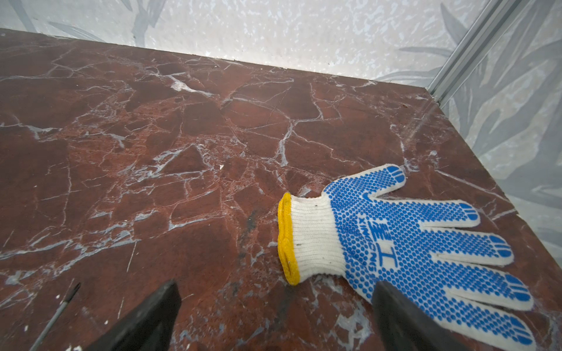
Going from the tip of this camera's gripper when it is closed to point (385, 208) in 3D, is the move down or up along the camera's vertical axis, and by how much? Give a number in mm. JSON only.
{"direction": "up", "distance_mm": 19}

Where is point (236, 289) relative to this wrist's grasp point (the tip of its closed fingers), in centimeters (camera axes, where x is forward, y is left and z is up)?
(5.6, 2.8, -3.0)

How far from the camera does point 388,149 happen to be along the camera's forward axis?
0.866 feet

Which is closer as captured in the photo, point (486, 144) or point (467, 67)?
point (486, 144)

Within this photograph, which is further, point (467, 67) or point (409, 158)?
point (467, 67)

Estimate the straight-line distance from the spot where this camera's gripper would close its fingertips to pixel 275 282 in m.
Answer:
0.068

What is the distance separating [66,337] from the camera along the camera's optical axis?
125 millimetres

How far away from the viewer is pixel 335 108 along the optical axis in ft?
1.009

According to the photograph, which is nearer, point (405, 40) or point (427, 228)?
point (427, 228)

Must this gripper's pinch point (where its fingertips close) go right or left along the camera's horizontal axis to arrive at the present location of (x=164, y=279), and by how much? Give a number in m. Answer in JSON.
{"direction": "left", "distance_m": 0.081}

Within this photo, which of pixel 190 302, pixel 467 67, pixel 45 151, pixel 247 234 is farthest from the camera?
pixel 467 67

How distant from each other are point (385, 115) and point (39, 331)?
41.5 centimetres

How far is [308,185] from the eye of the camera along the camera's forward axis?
21.5cm

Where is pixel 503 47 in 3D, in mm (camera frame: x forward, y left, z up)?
(312, -362, 190)

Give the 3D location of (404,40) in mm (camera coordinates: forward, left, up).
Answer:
(360, -238, 232)

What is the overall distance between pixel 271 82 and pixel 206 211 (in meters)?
0.238

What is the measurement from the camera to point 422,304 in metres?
0.152

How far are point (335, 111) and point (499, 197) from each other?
0.220m

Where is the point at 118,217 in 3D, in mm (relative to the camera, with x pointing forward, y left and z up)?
(173, 136, -34)

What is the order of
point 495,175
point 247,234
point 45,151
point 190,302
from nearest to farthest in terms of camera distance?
point 190,302, point 247,234, point 45,151, point 495,175

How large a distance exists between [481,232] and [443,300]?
0.101 meters

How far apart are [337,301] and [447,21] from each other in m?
0.458

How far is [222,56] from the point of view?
39.5cm

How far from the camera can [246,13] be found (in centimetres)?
34.5

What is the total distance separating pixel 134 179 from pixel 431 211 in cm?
30.3

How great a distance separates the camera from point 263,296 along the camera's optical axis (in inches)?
5.88

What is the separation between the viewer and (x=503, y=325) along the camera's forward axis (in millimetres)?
150
